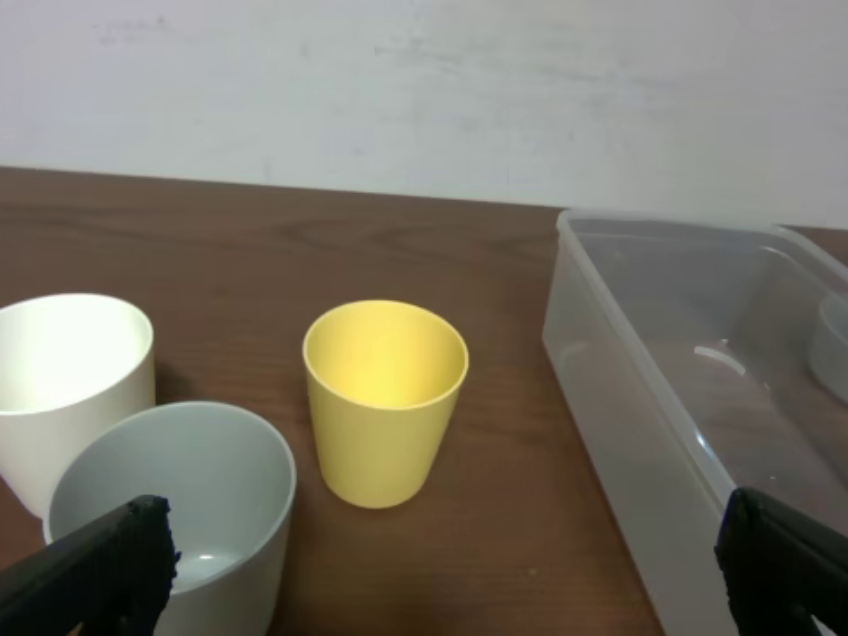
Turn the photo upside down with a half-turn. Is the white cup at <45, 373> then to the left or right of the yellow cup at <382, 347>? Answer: right
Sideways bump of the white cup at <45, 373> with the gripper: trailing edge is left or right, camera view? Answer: right
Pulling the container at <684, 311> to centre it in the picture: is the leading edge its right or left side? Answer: left
